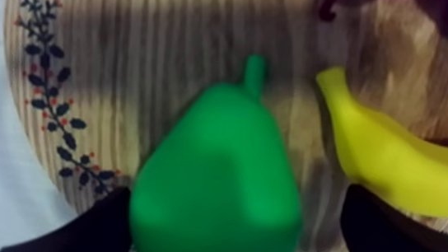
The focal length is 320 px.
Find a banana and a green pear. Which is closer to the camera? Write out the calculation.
Banana: pixel (419, 167), depth ~ 12.5 cm
Green pear: pixel (217, 197), depth ~ 9.6 cm
Comparison: 9.6 < 12.5
Answer: green pear
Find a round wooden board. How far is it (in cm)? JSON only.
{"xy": [123, 72], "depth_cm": 13.0}
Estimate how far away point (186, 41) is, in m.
0.130
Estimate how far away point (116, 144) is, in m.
0.140
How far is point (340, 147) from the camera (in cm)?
13.6
